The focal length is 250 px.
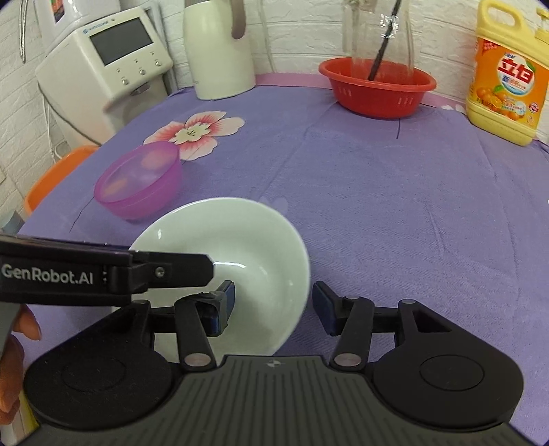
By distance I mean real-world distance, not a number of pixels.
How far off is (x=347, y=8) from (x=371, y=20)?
0.041 m

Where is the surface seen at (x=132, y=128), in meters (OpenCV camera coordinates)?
(-0.278, -0.184, 0.419)

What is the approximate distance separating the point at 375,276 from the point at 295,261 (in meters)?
0.076

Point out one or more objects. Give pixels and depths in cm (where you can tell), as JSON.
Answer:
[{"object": "red basket", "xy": [377, 89], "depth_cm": 27.6}, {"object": "white jug", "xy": [220, 51], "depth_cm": 38.0}, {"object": "white bowl", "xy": [240, 233], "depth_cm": 15.1}, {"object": "white appliance", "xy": [103, 58], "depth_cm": 37.7}, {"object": "yellow detergent bottle", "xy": [508, 79]}, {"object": "empty pink plastic bowl", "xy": [137, 185]}]

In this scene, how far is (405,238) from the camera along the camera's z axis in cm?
18.4

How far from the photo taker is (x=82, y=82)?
1.320 feet

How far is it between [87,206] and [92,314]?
0.169 metres

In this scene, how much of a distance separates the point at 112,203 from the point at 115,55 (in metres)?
0.469

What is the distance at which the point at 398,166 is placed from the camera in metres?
0.244

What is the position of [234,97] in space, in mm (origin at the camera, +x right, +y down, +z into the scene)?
(-77, -238, 439)

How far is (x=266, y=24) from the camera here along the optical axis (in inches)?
16.31

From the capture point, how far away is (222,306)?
9.7 centimetres

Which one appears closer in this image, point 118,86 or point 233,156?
point 233,156

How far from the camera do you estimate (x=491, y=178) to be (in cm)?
21.7

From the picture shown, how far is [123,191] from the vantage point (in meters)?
0.247

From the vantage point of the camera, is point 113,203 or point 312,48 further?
point 312,48

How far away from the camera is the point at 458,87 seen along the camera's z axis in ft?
1.123
